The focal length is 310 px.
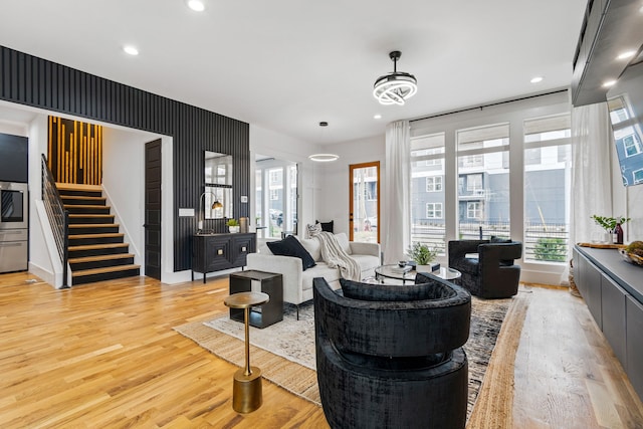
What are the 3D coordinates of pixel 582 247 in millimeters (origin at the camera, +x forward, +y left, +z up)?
(3396, -2876, -366)

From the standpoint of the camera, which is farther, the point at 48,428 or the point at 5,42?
the point at 5,42

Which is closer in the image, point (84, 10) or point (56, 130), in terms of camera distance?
point (84, 10)

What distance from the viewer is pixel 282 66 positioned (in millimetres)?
3805

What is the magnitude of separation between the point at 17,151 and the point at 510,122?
9062 millimetres

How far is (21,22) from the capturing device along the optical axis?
2.92 metres

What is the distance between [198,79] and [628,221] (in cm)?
564

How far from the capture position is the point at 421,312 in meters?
1.28

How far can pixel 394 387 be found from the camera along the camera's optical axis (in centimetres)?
129

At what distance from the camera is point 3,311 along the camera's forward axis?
3.50 meters

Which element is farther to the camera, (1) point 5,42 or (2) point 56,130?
(2) point 56,130

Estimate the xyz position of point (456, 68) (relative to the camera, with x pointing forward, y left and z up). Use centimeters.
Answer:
(391, -171, 185)

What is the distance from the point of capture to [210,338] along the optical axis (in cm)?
277

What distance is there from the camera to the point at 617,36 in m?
2.25

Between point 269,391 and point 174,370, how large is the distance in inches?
30.9

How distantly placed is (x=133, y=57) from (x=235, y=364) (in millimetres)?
3552

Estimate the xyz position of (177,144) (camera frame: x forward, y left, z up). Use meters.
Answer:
(5.04, 2.36, 1.15)

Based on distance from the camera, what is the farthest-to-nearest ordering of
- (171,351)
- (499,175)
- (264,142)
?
(264,142)
(499,175)
(171,351)

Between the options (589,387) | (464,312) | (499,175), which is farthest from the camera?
(499,175)

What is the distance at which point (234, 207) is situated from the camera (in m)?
5.88

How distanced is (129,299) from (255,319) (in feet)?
6.62

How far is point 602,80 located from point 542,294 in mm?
2717

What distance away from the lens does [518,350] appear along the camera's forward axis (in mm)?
2549
